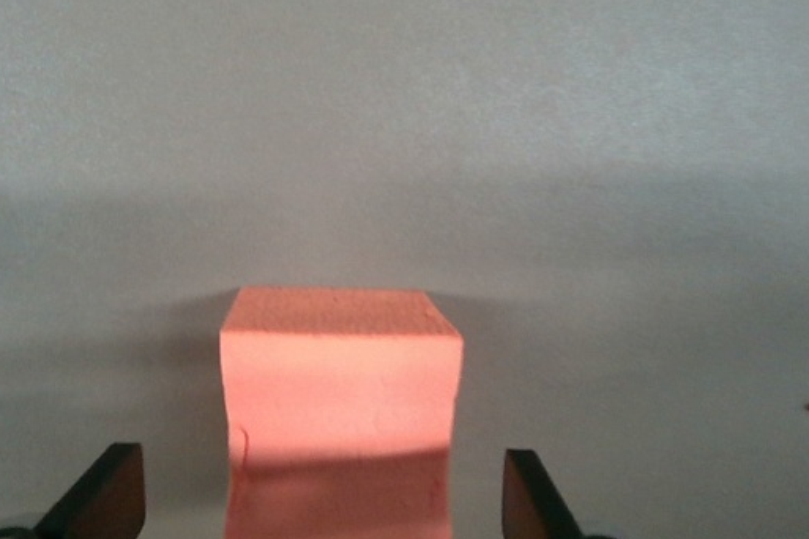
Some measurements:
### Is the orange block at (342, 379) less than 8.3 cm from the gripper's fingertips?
Yes.

